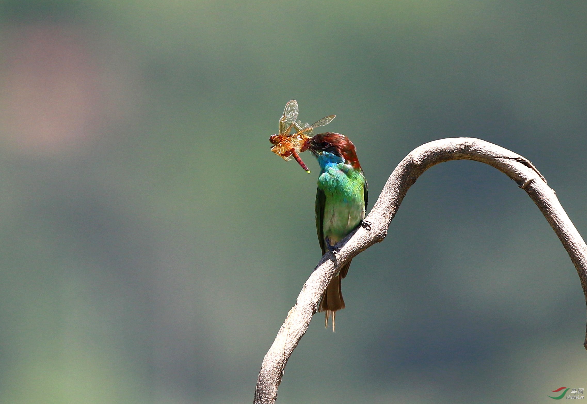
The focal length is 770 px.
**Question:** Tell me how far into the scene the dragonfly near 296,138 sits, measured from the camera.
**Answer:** approx. 784 millimeters

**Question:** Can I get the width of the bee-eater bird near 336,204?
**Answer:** approx. 51 millimeters

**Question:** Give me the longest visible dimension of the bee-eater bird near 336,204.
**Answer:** approx. 201 millimeters

